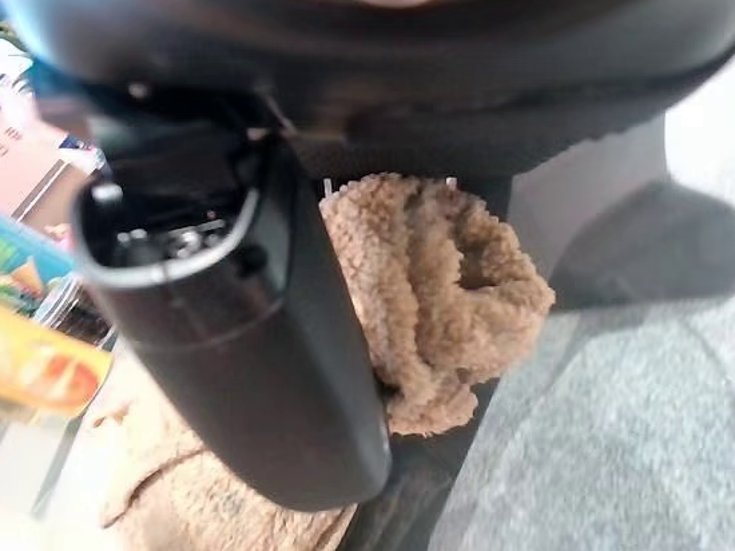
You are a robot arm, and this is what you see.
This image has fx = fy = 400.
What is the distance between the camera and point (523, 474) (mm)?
About 424 mm.
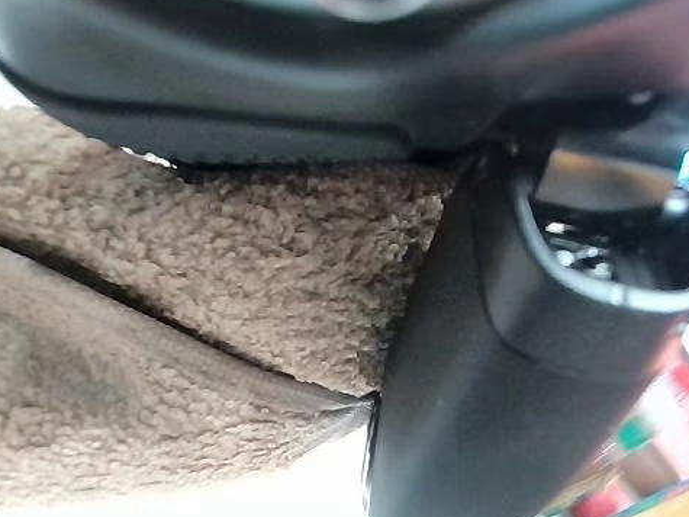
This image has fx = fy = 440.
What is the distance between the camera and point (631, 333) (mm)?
About 53 mm.
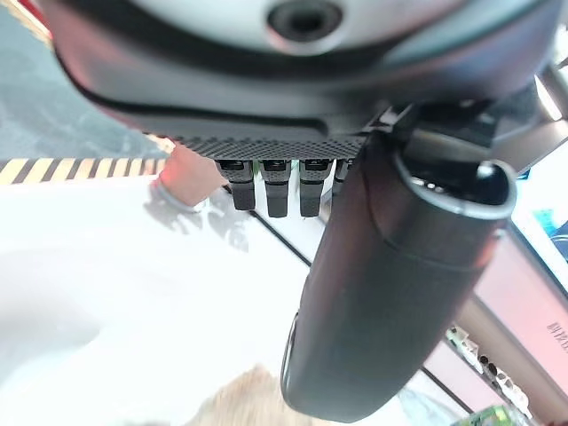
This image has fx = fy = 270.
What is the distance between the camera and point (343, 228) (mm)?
About 70 mm.
